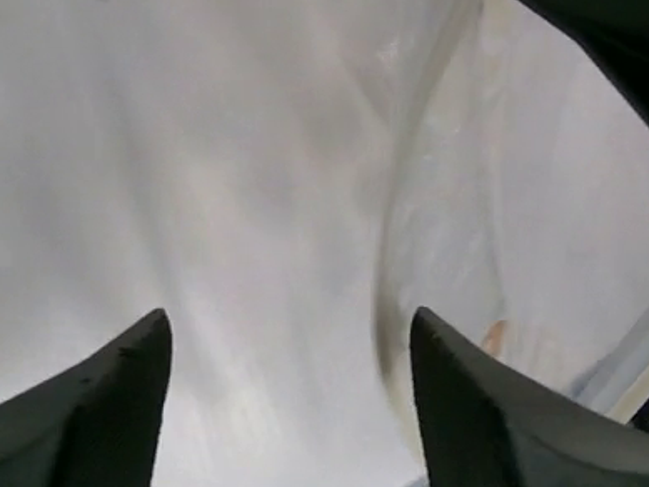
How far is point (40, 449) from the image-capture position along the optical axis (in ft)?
0.24

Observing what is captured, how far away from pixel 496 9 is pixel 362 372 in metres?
0.19

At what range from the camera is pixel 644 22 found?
14.0cm

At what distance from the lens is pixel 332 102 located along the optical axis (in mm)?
276

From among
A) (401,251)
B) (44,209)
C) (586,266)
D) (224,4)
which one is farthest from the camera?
(586,266)

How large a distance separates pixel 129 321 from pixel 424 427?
13.3 cm

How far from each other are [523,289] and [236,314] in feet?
0.57

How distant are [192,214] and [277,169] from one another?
0.136 feet

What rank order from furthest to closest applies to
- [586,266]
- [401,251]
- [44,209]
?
[586,266] > [401,251] > [44,209]

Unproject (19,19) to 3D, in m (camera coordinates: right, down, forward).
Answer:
(-0.099, -0.073, 0.203)

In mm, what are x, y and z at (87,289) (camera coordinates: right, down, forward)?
(-82, 15, 220)

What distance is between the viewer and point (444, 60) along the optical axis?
1.024 feet

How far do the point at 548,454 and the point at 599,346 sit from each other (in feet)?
1.18

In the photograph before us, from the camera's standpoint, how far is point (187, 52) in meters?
0.24

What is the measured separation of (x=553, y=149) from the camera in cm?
36.3

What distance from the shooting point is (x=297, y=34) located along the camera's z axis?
10.42 inches

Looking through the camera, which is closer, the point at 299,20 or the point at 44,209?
the point at 44,209

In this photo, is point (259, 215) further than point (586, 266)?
No

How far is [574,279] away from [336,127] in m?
0.19

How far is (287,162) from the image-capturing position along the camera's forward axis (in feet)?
0.87

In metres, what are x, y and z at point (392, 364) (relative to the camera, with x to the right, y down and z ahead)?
(0.031, 0.055, 0.303)

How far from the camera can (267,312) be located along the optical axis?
26.2cm

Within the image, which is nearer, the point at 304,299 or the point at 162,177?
the point at 162,177
